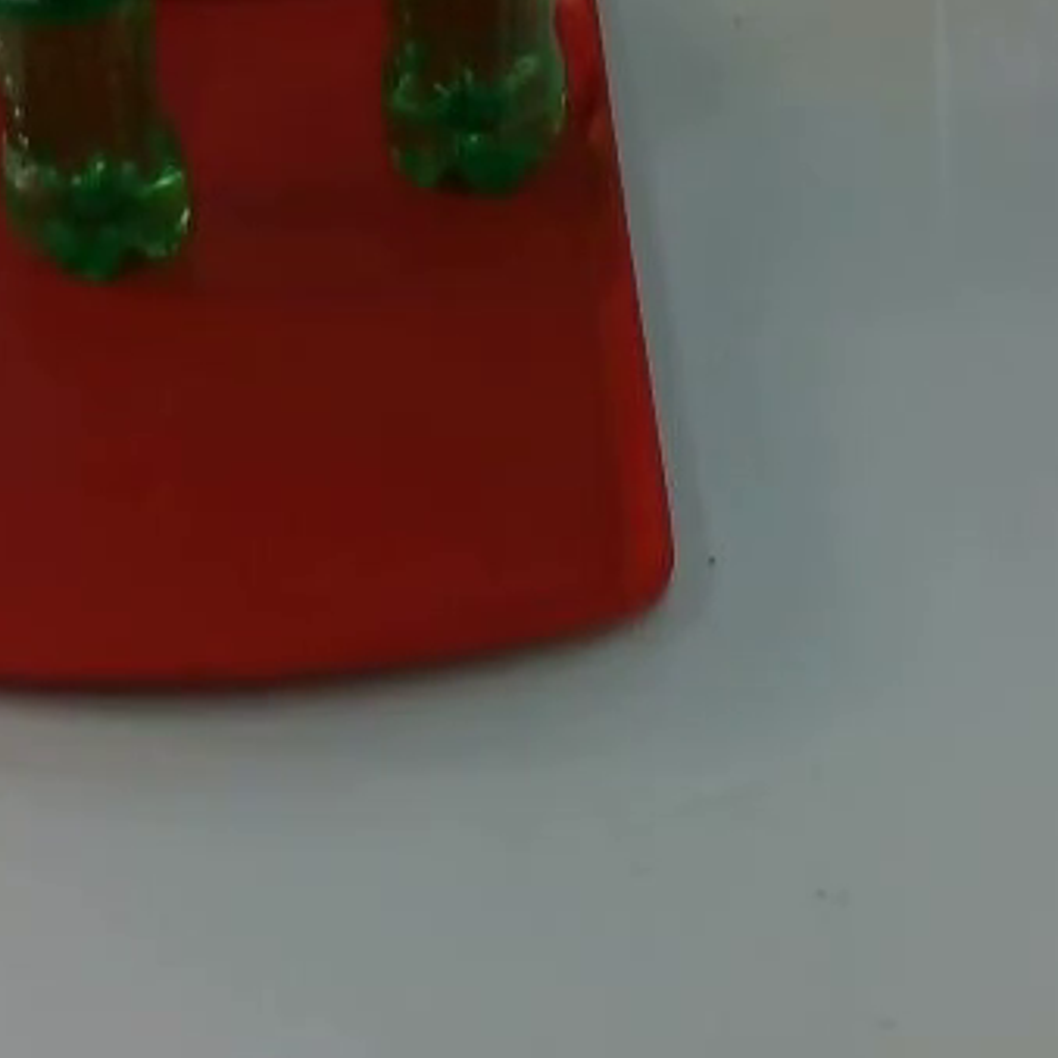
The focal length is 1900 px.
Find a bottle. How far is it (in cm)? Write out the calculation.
Pixel: (475, 92)
Opposite edges: (391, 40), (557, 40)
Apparent span = 557 − 391 = 166 px
Physical span ≈ 5.3 cm
Distance = focal length × physical span ÷ apparent span = 1900 × 5.3 ÷ 166 = 60.7 cm
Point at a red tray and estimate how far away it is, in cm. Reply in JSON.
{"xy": [351, 441], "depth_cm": 56.1}
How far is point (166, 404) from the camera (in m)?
0.574
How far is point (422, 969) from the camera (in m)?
0.446
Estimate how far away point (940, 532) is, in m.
0.533
